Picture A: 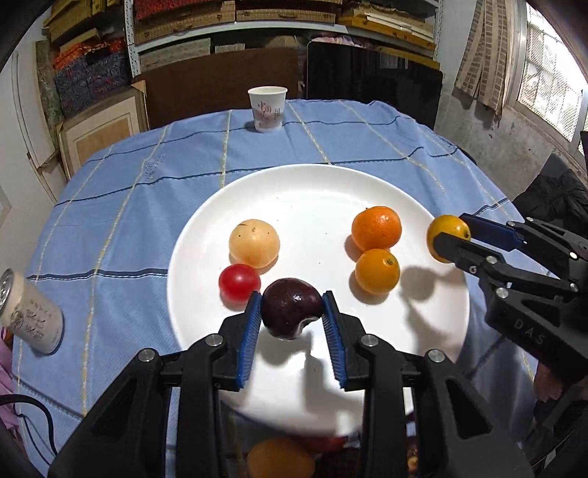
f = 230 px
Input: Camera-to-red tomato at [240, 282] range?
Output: 6.2 inches
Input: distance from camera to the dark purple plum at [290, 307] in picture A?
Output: 4.2 inches
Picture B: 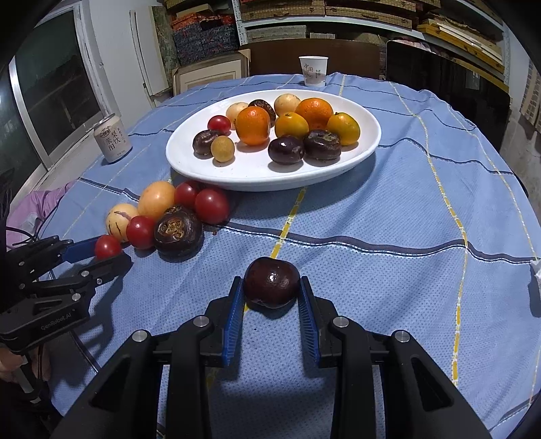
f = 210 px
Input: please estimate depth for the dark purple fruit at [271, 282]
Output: 4.3 inches
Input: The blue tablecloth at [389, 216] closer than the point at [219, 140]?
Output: Yes
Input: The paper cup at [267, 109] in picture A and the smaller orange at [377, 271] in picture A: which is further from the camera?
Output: The paper cup
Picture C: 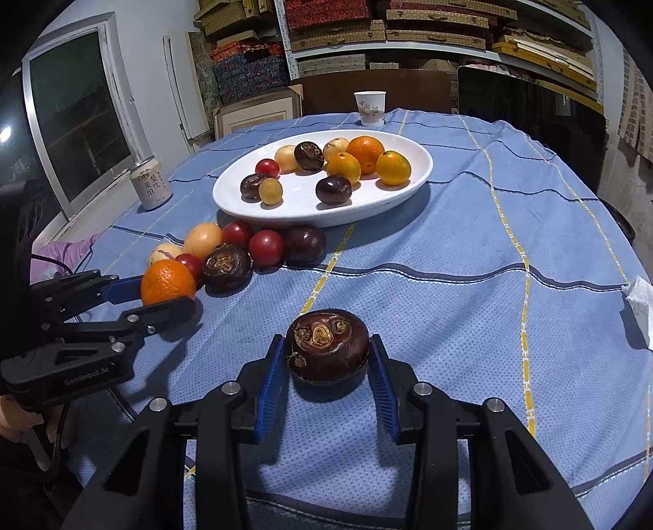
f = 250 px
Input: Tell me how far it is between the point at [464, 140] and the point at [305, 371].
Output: 19.7 inches
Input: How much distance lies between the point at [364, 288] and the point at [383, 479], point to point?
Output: 4.7 inches
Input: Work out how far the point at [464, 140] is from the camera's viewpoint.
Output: 15.2 inches
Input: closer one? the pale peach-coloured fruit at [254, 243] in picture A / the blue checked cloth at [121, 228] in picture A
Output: The pale peach-coloured fruit
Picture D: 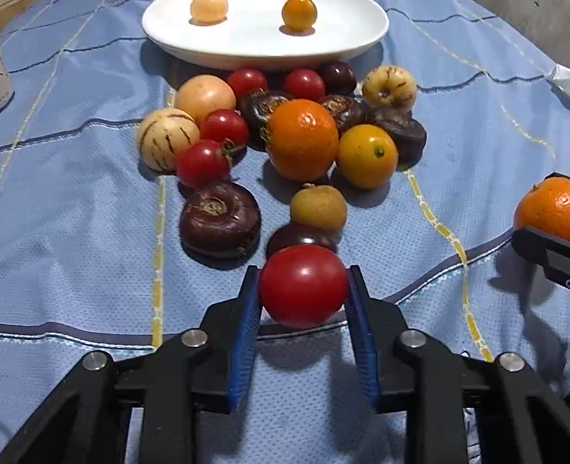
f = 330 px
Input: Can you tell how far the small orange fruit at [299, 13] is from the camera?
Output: 10.8 inches
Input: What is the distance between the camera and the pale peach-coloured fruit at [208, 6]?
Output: 11.2 inches
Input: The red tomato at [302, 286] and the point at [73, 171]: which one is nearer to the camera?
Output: The red tomato at [302, 286]
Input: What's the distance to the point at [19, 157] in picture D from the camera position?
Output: 8.0 inches
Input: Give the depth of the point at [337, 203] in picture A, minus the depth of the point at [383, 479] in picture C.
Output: 6.4 inches
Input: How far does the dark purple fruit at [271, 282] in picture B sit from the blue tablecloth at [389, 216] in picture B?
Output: 4.6 inches
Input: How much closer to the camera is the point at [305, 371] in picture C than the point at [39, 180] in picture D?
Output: 3.3 inches
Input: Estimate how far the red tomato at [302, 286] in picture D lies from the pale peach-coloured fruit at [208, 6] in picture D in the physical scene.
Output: 12.6 inches
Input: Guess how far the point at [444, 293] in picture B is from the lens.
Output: 4.0 inches
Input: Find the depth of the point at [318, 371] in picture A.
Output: 5.6 inches
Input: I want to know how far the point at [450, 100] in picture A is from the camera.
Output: 42.7 inches
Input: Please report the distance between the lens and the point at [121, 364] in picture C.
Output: 3.2 inches
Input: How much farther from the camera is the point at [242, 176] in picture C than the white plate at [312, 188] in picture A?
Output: 2.2 inches
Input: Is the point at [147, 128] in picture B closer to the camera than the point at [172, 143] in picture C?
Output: Yes
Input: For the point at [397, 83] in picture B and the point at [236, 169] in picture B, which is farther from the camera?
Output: The point at [397, 83] in picture B
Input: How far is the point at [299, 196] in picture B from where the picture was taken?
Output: 7.2 inches
